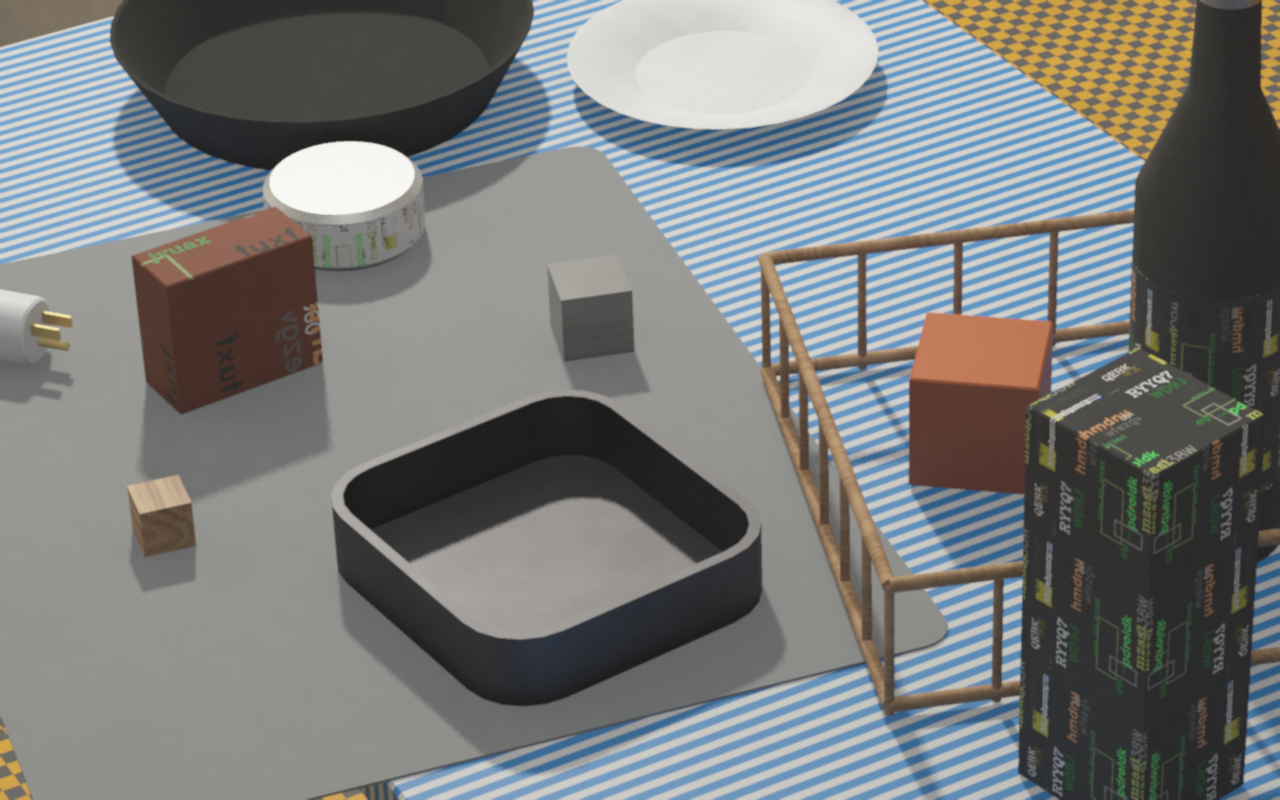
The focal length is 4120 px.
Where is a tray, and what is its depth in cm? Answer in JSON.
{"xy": [547, 546], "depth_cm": 195.3}
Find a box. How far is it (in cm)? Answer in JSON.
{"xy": [227, 309], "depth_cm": 205.1}
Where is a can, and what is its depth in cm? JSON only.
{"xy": [350, 202], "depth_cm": 216.8}
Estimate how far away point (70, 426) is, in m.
2.060
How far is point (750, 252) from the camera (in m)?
2.183
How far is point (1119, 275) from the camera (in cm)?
215.1
